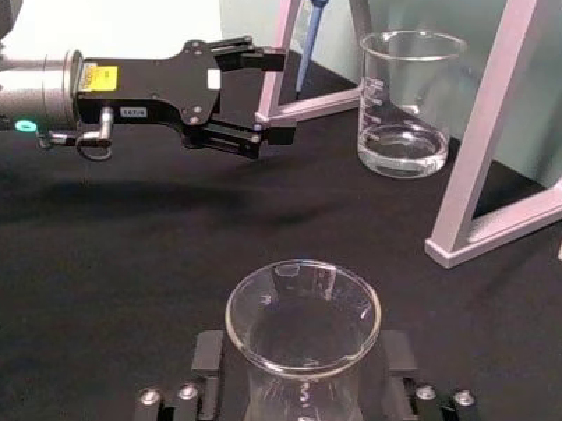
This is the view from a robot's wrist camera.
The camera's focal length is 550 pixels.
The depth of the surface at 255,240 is 17 inches.
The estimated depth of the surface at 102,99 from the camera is 14 inches.
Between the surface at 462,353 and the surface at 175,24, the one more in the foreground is the surface at 462,353.
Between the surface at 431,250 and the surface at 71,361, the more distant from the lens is the surface at 431,250.
